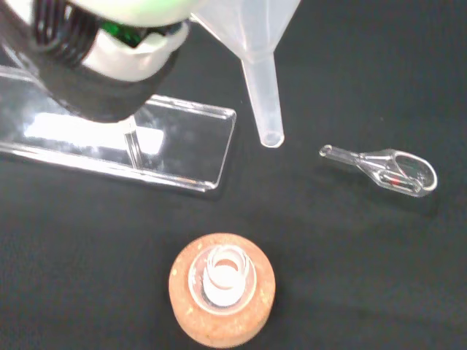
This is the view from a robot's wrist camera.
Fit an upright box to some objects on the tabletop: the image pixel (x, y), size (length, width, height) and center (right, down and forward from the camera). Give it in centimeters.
clear plastic scoop: [410, 174]; [10.7, 3.0, 2.6]; [13.5, -0.7, 41.8] cm

